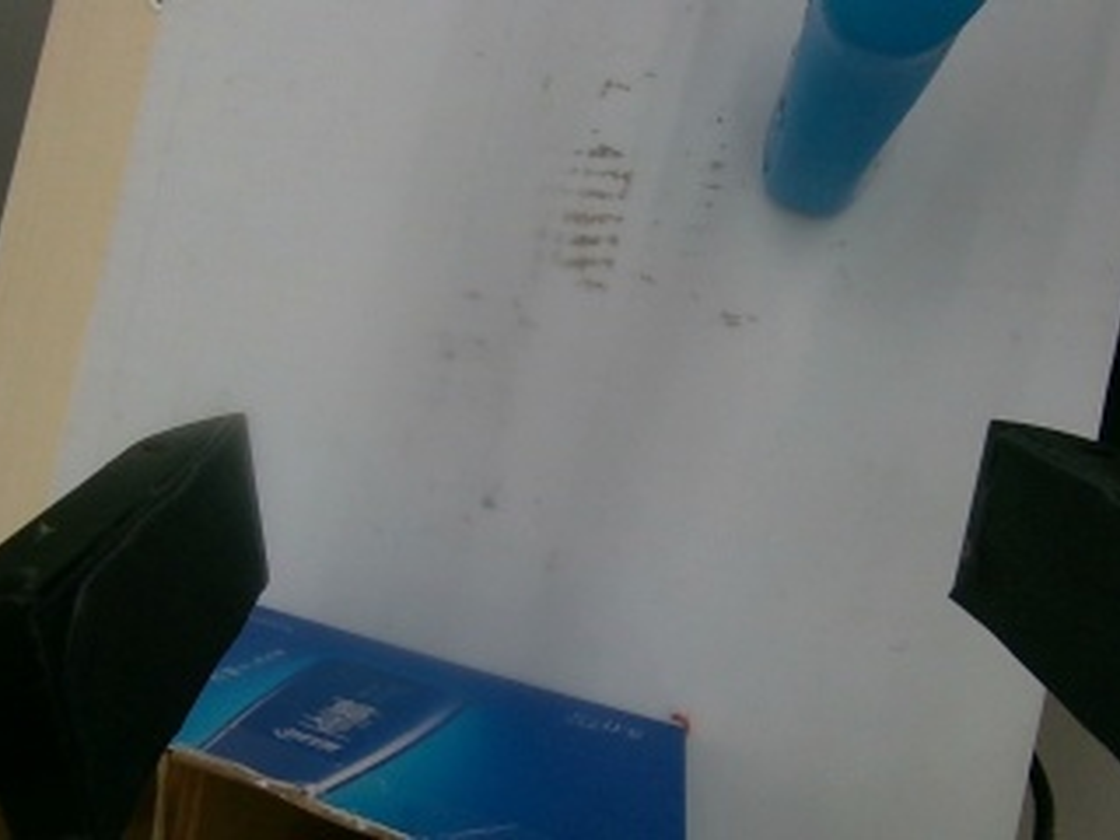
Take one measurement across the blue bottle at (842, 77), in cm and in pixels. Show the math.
True size: about 4.2 cm
Endpoints: (796, 47), (901, 117)
Apparent size = sqrt((901 - 796)^2 + (117 - 47)^2) = 126 px
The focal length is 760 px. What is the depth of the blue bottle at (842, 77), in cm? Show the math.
Depth = focal length * true size / apparent size = 760 * 4.2 / 126 = 25.3 cm
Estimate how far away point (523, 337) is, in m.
0.371
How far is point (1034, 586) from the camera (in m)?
0.080
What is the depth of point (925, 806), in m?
0.324
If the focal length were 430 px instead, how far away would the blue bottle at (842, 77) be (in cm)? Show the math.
Depth = focal length * true size / apparent size = 430 * 4.2 / 126 = 14.3 cm
